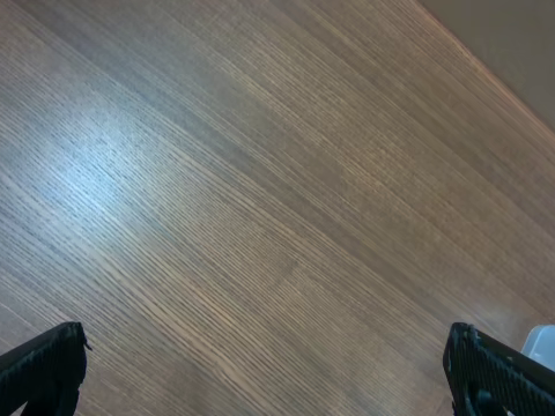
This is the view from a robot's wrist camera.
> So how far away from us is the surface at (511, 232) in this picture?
Roughly 13.6 inches
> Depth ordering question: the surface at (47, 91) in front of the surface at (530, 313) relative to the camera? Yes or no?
Yes
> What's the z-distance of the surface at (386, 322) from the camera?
Roughly 11.8 inches
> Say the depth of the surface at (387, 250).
Roughly 12.2 inches
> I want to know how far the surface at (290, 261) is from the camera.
Roughly 11.4 inches
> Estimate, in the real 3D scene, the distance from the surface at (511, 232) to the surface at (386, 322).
Roughly 6.0 inches
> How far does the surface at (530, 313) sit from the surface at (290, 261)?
Roughly 8.8 inches
